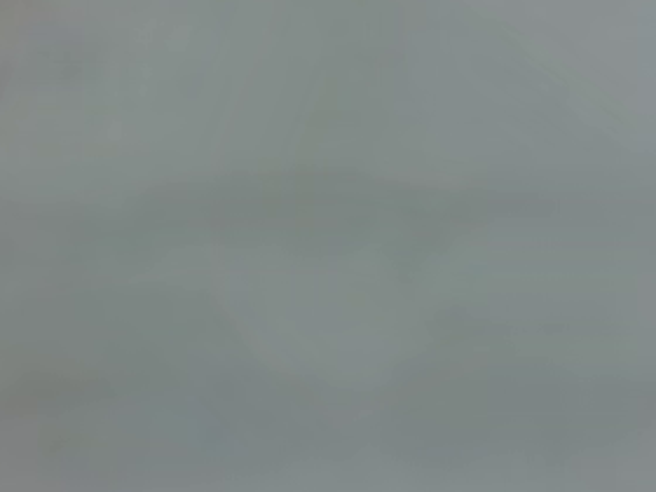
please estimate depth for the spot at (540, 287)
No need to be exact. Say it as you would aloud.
five hundred thirty millimetres
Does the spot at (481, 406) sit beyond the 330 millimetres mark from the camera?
yes
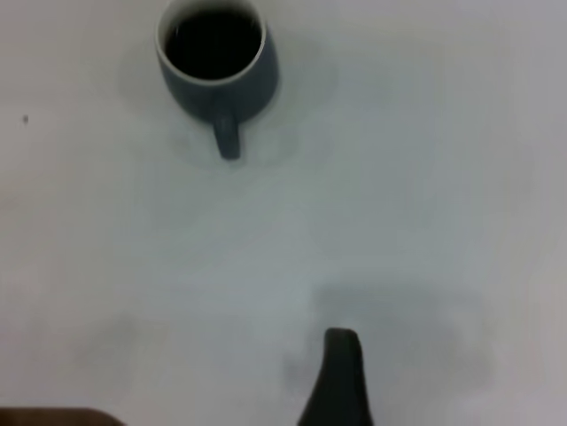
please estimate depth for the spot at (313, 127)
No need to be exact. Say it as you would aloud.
four hundred sixty-four millimetres
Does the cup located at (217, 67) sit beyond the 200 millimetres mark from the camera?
yes
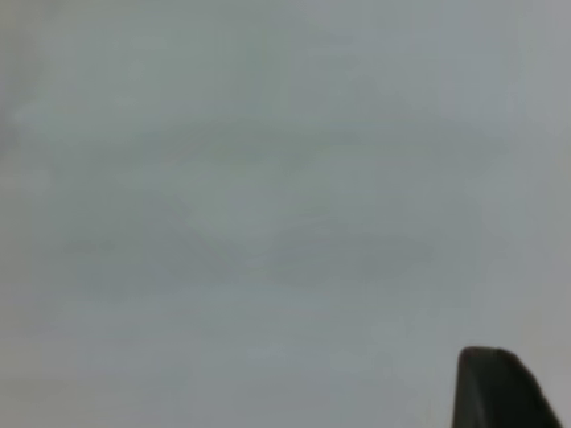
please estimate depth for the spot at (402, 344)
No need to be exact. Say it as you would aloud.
four hundred eighty-six millimetres
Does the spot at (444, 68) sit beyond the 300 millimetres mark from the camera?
yes
